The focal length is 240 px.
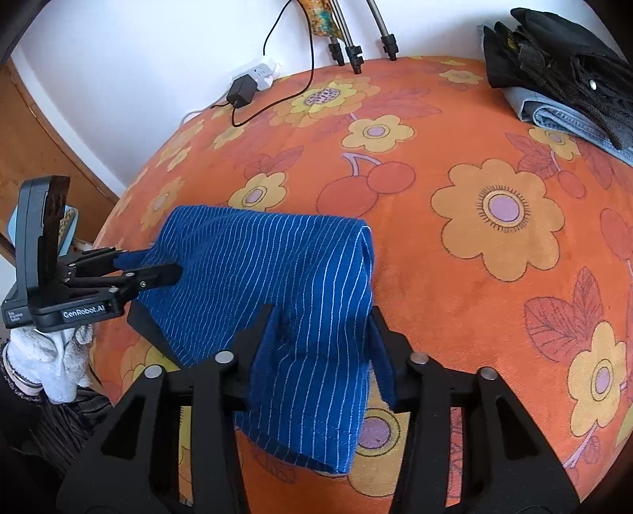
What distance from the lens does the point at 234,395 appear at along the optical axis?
6.1cm

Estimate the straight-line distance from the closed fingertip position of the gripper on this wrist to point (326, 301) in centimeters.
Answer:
2.5

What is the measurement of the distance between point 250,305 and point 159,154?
2.109 ft

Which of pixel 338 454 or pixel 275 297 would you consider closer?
pixel 338 454

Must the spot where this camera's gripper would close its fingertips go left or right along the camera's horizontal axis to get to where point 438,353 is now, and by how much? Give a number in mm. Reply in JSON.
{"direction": "right", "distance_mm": 59}

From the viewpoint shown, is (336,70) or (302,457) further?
(336,70)

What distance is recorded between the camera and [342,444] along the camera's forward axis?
0.249ft

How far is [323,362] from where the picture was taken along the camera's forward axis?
99mm

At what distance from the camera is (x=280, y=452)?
0.251ft

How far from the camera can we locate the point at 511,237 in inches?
4.52

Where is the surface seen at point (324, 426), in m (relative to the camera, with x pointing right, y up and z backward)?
(0.003, -0.071, -0.080)

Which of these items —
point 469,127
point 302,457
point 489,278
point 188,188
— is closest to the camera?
point 302,457

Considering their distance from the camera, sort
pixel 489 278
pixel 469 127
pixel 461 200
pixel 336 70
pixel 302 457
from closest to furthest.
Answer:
pixel 302 457 < pixel 489 278 < pixel 461 200 < pixel 469 127 < pixel 336 70

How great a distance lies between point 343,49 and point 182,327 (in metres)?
0.505

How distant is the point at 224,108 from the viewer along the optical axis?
48.1cm

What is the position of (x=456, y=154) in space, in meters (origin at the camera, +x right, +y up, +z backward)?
(0.113, 0.078, -0.163)

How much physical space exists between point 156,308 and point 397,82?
38.3 centimetres

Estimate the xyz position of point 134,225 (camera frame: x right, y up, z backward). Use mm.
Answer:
(-308, 41, -324)

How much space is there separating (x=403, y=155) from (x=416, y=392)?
0.573ft

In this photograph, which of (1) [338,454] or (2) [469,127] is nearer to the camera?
(1) [338,454]

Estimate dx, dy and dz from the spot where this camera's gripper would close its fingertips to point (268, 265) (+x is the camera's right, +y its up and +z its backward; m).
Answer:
(-0.030, 0.028, -0.011)

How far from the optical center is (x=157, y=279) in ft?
0.517

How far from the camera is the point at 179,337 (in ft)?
0.486

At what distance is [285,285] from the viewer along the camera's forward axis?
0.128 meters

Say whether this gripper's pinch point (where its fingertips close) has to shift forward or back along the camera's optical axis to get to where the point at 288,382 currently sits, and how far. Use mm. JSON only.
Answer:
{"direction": "back", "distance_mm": 35}

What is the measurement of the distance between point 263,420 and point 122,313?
116 mm

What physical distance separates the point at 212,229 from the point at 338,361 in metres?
0.134
